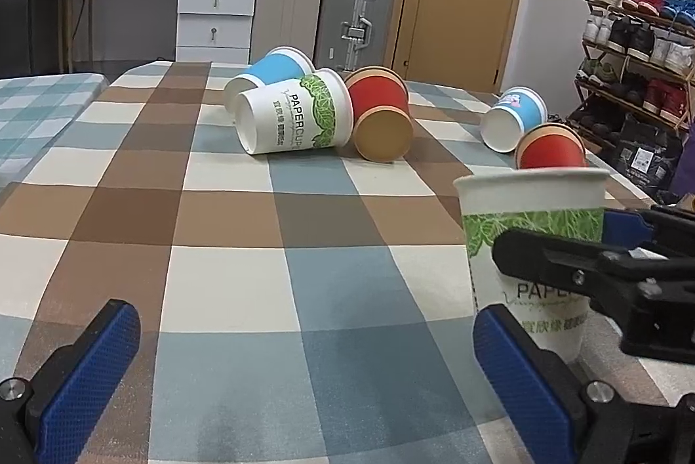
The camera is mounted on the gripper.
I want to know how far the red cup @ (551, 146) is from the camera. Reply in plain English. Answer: The camera sees the red cup @ (551, 146) at a depth of 34.3 centimeters.
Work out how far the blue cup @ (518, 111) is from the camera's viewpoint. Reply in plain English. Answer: In camera coordinates, the blue cup @ (518, 111) has a depth of 46.4 centimeters.
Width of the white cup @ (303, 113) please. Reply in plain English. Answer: From the image, the width of the white cup @ (303, 113) is estimated at 6.8 centimeters.
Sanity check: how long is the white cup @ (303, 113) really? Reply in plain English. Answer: Physically, the white cup @ (303, 113) is about 11.2 centimeters in length.
